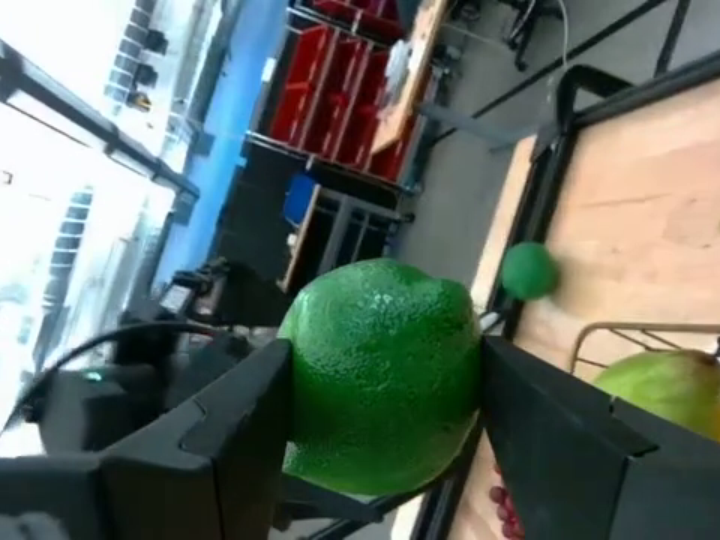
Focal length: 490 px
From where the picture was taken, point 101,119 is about 2.6 m away.
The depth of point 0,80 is 1.7 m.
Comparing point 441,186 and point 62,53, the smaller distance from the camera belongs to point 62,53.
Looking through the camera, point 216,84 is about 4.5 m away.
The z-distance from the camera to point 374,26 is 4.4 m.
